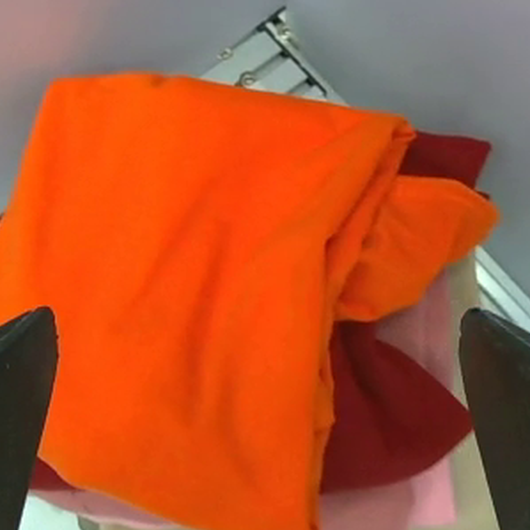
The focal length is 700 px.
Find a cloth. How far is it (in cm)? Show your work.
Pixel: (195, 270)
Endpoints: (133, 502), (294, 99)
Span in the image = sqrt((294 - 133)^2 + (502 - 99)^2) = 434 px
Real span ≈ 21.7 cm
Depth = focal length * real span / span in the image = 700 * 21.7 / 434 = 35.0 cm
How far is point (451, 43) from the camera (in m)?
0.382
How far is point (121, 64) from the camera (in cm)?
43.8
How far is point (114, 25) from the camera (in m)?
0.404
